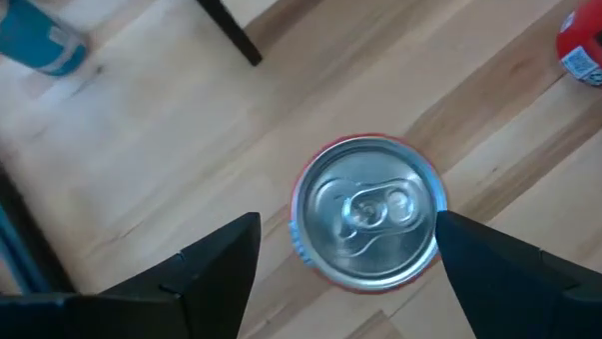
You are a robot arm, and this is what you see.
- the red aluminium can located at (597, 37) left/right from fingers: Right by 6 in.
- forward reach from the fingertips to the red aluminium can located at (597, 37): 4 in.
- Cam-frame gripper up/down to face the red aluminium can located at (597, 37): Up.
